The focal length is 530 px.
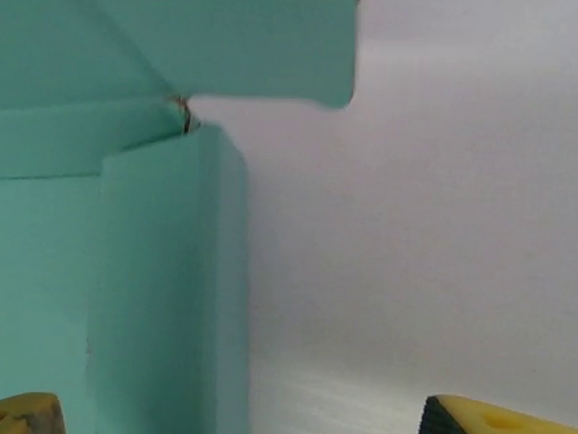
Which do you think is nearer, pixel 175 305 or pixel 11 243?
pixel 175 305

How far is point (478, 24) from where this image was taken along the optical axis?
0.152m

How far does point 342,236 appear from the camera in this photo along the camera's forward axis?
150 mm

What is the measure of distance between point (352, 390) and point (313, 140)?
0.071m

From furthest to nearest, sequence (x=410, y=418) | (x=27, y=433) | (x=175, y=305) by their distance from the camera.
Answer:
(x=410, y=418) → (x=175, y=305) → (x=27, y=433)

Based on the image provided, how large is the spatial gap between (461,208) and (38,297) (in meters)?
0.128

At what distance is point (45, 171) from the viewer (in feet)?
0.517

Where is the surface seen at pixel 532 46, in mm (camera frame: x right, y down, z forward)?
(66, -46, 150)

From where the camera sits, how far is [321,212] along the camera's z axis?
0.151 m

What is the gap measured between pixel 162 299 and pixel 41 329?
0.222 feet

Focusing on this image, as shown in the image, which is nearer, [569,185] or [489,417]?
[489,417]

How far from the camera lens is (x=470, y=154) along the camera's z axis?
14.9 centimetres

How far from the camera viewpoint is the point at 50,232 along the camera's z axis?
0.160 metres

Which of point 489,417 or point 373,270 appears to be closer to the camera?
point 489,417

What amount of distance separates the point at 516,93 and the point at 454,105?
0.64 inches

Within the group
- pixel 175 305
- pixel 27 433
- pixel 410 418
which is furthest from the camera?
pixel 410 418

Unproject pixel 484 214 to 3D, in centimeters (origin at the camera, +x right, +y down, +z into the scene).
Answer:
(5.2, 0.0, 14.6)

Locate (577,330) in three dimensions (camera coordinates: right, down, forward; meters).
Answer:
(0.073, 0.029, 0.141)

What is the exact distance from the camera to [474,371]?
5.60 inches

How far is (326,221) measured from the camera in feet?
0.495

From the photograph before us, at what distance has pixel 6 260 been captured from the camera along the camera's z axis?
16.0 cm

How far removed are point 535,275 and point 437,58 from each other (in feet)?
0.212

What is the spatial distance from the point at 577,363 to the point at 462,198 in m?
0.050
